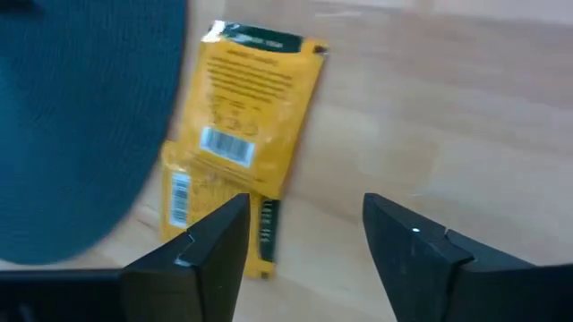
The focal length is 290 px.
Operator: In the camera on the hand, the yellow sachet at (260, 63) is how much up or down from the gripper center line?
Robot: 0.050 m up
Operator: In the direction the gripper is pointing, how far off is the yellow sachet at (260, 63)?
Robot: 0.048 m
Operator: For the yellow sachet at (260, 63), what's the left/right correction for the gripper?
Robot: 0.022 m left
